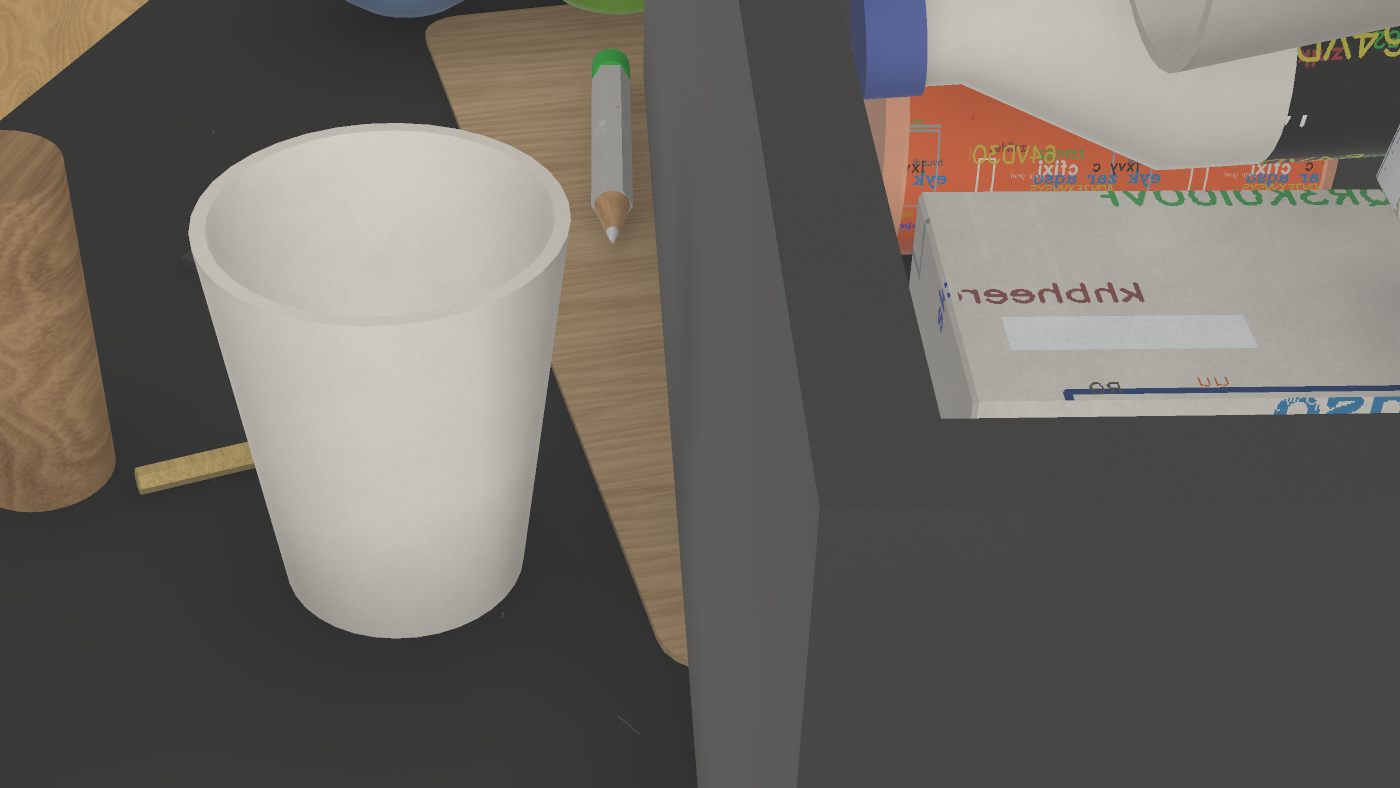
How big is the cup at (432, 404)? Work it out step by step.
Actual size: about 10.3 cm
Edges: (350, 126), (492, 608)
Size in pixels = sqrt((492 - 350)^2 + (608 - 126)^2) = 502 px
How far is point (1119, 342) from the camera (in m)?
0.354
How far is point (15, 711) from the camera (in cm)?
41.5
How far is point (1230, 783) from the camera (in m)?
0.231
